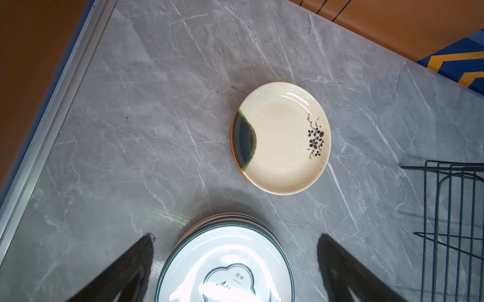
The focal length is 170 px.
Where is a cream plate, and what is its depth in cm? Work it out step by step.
Position in the image: (281, 138)
Endpoints: (256, 186), (306, 91)
Span in the image = √((306 - 256)² + (186 - 91)²) = 107 px
Real span ≈ 15.4 cm
Depth = focal length · real span / span in the image = 170 · 15.4 / 107 = 24.5 cm
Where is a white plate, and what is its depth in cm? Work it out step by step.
Position in the image: (225, 264)
Endpoints: (166, 262), (286, 262)
Span in the image = 286 - 166 = 120 px
Real span ≈ 15.9 cm
Depth = focal length · real span / span in the image = 170 · 15.9 / 120 = 22.5 cm
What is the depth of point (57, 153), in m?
0.243
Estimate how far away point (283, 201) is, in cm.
28.3
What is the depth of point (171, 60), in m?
0.273
